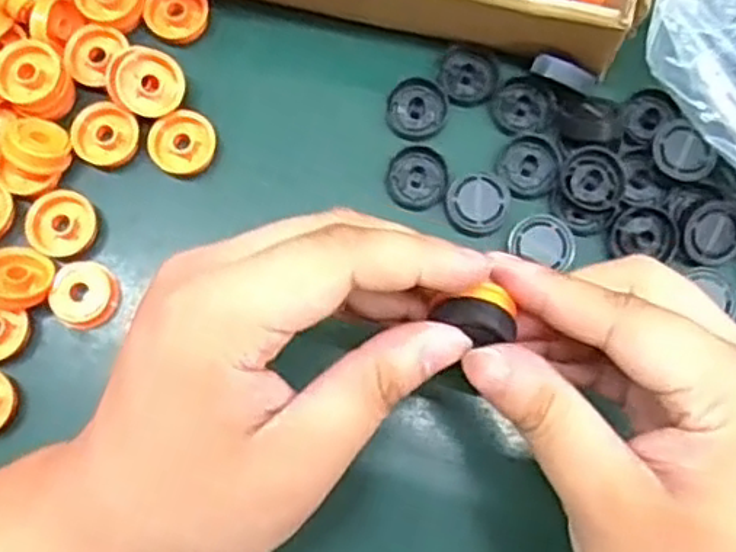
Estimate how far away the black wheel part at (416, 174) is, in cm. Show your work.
Edges: (416, 145), (416, 210)
Physical size: about 2.6 cm
Size in pixels = 210 - 145 = 65 px
Focal length: about 850 px
Depth = focal length * physical size / size in pixels = 850 * 2.6 / 65 = 34.0 cm
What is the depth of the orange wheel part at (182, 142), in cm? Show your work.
Edges: (146, 142), (218, 142)
Physical size: about 2.9 cm
Size in pixels = 218 - 146 = 72 px
Depth = focal length * physical size / size in pixels = 850 * 2.9 / 72 = 34.2 cm
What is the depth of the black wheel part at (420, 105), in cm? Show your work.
Edges: (386, 108), (448, 108)
Physical size: about 2.6 cm
Size in pixels = 448 - 386 = 62 px
Depth = focal length * physical size / size in pixels = 850 * 2.6 / 62 = 35.6 cm
